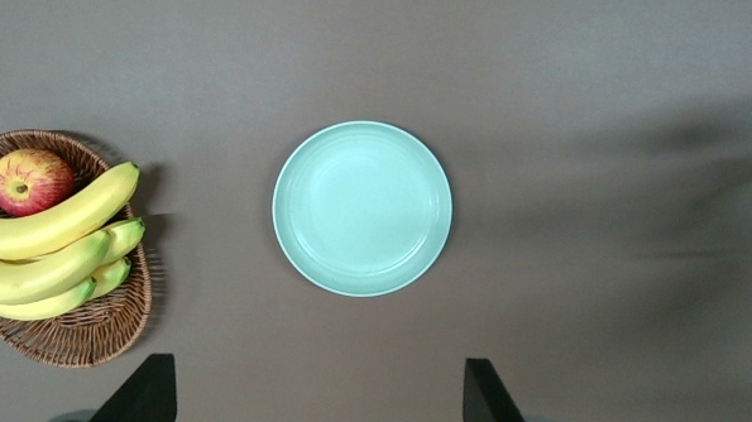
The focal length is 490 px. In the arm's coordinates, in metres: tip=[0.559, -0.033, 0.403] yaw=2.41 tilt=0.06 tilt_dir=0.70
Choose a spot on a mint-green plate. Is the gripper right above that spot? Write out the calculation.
Mint-green plate: at (363, 195)
Where the gripper would land: (345, 205)
Gap right in the picture ≈ 0.021 m
Gap up in the picture ≈ 0.011 m
Picture right, in the arm's axes = (cos(yaw), sin(yaw)) = (cos(2.41), sin(2.41)) = (-0.744, 0.668)
Picture up, in the arm's axes = (-sin(yaw), cos(yaw)) = (-0.668, -0.744)
Move = gap right · picture right + gap up · picture up = 0.021 · (-0.744, 0.668) + 0.011 · (-0.668, -0.744) = (-0.023, 0.006) m
Goal = tip + move = (0.559, -0.033) + (-0.023, 0.006) = (0.536, -0.027) m
Length of the move = √((-0.023)² + 0.006²) = 0.024 m
Lined up (within 0.02 m)? 0.024 ≥ 0.02, so no
